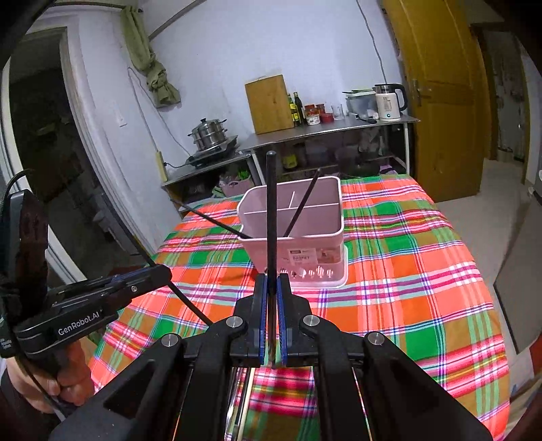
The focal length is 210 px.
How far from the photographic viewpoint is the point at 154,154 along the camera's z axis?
1.324 meters

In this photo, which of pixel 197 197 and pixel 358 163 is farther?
pixel 197 197

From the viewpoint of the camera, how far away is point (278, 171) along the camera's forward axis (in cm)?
159.7

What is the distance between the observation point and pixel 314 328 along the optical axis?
74 mm

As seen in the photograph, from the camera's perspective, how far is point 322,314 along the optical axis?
0.271 m

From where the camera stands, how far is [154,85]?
1.217 metres

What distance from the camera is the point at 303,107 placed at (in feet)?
4.544

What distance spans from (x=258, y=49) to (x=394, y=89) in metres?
1.032

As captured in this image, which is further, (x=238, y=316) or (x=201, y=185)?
(x=201, y=185)

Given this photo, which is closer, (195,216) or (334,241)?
(334,241)

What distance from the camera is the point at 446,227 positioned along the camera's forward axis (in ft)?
0.951

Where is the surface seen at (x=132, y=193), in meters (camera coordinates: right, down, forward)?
(-0.911, -0.229, 1.160)

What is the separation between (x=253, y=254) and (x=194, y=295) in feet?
0.535

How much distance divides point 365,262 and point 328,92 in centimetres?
149.1

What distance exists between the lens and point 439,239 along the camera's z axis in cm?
27.9

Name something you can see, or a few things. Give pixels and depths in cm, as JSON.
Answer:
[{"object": "pink utensil basket", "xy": [298, 237], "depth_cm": 25.7}, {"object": "table", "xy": [423, 271], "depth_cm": 25.3}]

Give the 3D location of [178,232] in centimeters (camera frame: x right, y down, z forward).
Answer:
(-28.5, 1.4, 61.2)

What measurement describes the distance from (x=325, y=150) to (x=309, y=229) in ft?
4.475
